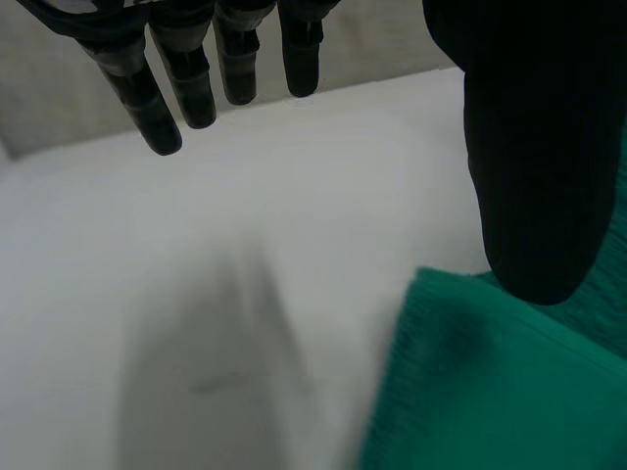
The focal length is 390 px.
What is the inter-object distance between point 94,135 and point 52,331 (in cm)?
41.8

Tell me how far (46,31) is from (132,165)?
0.23 metres

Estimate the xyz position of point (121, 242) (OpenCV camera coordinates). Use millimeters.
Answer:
(-206, 4, 410)

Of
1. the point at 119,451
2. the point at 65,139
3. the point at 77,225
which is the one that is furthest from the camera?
the point at 65,139

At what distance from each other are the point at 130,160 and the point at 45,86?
0.619 ft

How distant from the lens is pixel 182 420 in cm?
28.1

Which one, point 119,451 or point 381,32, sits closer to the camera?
point 119,451

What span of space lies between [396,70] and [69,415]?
73.3 cm

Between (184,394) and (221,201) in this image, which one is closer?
(184,394)

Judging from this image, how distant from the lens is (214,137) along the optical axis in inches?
23.39

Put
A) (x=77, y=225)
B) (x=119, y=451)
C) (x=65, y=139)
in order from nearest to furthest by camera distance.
(x=119, y=451), (x=77, y=225), (x=65, y=139)

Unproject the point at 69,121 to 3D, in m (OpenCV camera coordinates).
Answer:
(-0.395, -0.188, 0.614)

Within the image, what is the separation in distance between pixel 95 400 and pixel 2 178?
1.350 feet

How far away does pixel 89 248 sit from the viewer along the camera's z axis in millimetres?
403

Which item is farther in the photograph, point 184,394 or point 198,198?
point 198,198

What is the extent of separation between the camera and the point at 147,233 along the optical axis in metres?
0.42

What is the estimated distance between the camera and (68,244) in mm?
406

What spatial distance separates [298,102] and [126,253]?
41.9 centimetres

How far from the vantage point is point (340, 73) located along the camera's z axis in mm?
714

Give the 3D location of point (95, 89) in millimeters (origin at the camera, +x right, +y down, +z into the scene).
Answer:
(-346, -236, 603)

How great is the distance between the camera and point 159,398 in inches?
11.51

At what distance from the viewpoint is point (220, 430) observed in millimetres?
275

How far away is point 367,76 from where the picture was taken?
0.73 metres
